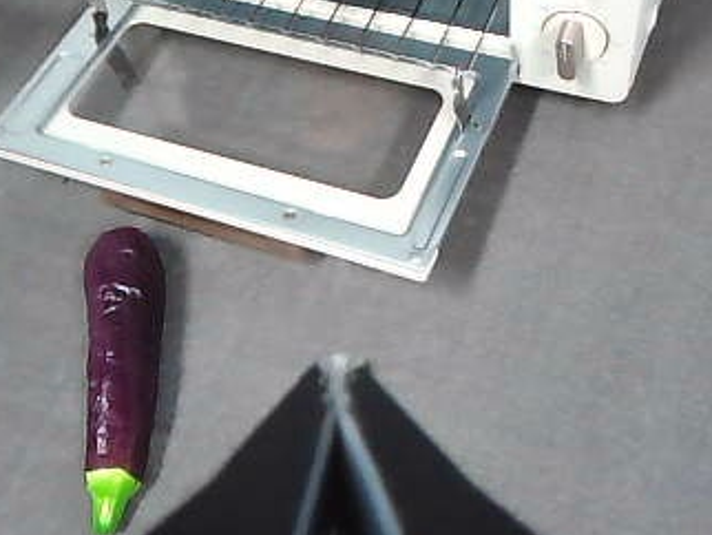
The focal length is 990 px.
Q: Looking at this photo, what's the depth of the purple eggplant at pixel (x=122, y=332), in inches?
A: 21.3 inches
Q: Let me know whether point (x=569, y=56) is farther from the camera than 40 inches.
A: no
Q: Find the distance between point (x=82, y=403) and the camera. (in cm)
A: 56.1 centimeters
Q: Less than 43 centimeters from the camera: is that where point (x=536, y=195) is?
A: no
